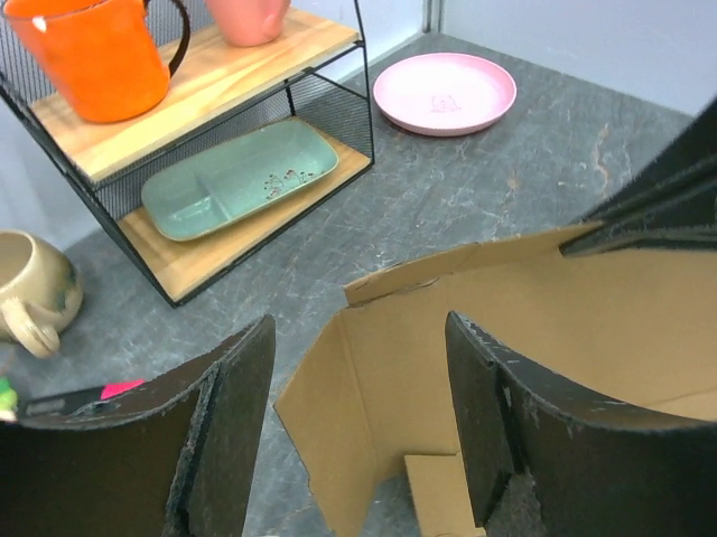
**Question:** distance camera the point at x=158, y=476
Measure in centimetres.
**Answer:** ~6.8 cm

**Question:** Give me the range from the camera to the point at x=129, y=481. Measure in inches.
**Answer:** ~2.4 in

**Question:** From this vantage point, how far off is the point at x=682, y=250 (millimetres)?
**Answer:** ~190 mm

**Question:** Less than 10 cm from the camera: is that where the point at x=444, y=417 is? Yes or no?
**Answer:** No

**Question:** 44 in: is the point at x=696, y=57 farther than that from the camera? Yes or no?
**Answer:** No

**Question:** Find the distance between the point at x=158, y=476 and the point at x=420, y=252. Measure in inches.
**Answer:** ~16.4 in

